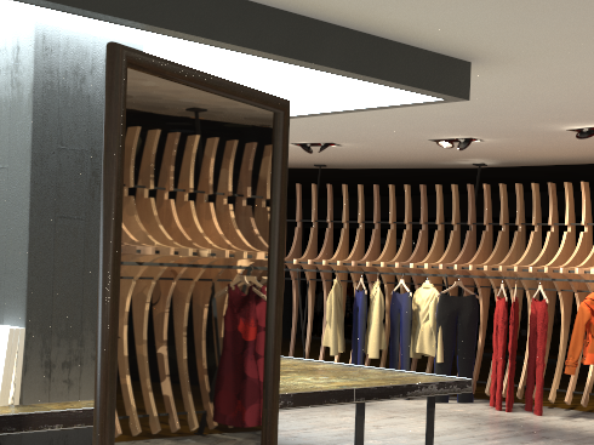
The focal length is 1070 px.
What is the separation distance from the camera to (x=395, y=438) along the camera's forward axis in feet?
30.3

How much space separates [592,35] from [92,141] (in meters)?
2.80

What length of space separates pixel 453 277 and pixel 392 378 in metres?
5.31

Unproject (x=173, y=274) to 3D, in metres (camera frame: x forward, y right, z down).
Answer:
(2.53, -0.29, 0.12)

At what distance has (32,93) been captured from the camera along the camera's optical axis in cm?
506

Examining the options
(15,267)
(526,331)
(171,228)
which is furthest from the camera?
(526,331)

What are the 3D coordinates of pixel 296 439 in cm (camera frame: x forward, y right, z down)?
(894, -1, 182)

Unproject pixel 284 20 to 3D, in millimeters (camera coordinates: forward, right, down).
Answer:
(5696, -67, -1053)

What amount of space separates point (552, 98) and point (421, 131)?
223 centimetres

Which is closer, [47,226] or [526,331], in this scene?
[47,226]

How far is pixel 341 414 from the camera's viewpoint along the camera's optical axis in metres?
10.7

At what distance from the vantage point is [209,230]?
2.67 meters

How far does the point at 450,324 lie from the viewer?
1197cm

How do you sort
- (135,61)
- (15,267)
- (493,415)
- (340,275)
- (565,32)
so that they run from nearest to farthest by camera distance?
(135,61) < (15,267) < (565,32) < (493,415) < (340,275)

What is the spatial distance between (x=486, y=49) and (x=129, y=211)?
14.7 feet

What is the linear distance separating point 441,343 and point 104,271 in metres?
9.92

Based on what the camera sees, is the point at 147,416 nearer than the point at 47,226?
Yes

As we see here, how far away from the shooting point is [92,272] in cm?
528

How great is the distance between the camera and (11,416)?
4.61 meters

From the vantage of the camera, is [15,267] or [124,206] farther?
[15,267]

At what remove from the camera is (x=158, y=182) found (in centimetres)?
247

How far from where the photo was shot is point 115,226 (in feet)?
7.54

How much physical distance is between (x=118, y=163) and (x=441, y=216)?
10.9m
